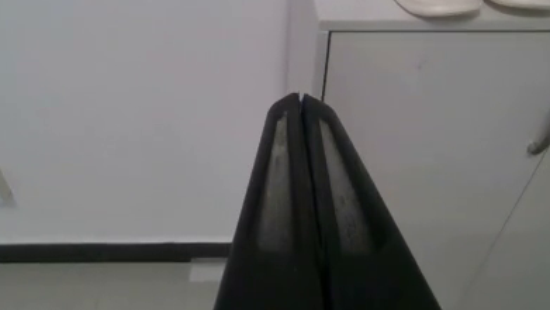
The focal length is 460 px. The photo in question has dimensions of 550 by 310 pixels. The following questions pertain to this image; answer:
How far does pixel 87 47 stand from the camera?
0.579 m

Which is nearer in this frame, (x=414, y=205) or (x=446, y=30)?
(x=446, y=30)

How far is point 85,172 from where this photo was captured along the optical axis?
728 mm

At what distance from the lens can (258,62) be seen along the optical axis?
0.611 m

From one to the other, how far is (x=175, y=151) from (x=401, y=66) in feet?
1.472

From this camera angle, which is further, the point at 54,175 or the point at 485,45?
the point at 54,175

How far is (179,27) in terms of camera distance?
57.1cm

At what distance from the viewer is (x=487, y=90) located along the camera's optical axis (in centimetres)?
36.7

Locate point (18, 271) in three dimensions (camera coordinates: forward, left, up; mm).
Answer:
(860, 489, -221)

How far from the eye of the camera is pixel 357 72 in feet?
1.125

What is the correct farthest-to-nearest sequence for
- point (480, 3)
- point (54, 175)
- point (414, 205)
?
point (54, 175) > point (414, 205) > point (480, 3)

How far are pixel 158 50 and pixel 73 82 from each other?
0.131 meters

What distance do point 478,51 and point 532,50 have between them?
4.3cm

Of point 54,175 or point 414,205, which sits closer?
point 414,205

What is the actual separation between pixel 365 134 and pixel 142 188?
48.2cm

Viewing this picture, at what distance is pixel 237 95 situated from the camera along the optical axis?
0.645 m

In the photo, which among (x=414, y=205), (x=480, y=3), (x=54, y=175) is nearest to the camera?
(x=480, y=3)

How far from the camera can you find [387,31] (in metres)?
0.322

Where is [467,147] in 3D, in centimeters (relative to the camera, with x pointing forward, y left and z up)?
(40.8, -16.9, 0.7)

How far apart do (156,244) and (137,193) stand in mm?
131

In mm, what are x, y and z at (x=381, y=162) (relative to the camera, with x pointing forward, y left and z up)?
(413, -94, -7)

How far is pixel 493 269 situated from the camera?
0.555m

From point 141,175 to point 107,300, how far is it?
27.0 cm
